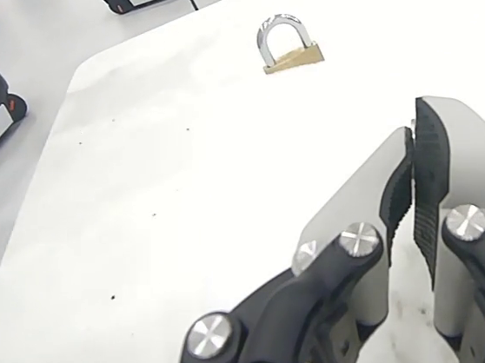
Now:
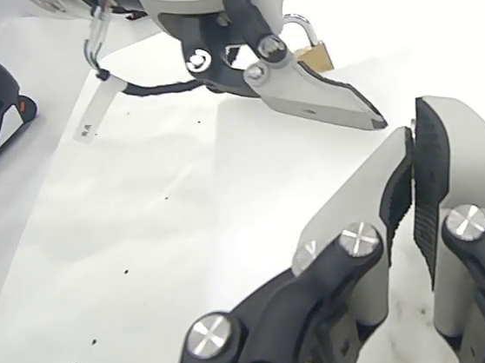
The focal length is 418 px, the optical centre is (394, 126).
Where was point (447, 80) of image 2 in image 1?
[449, 83]
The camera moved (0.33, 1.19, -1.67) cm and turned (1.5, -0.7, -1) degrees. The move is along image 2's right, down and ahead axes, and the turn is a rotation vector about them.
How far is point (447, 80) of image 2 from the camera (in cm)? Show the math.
Same point in image 1: (449, 83)
Lens distortion: small
With the camera's turn undone = (449, 83) rotated by (-1.5, 0.7, 1) degrees = (455, 95)
Disparity in y = 95 - 80 = 15 px
Pixels from centre = 95 - 126 = -31 px
Depth = (focal length · move down - pixels from centre · move ahead) / disparity = (418 · 1.19 - (-31) · (-1.67)) / 15 = (497.42 - 51.77) / 15 = 445.65 / 15 = 29.7 cm
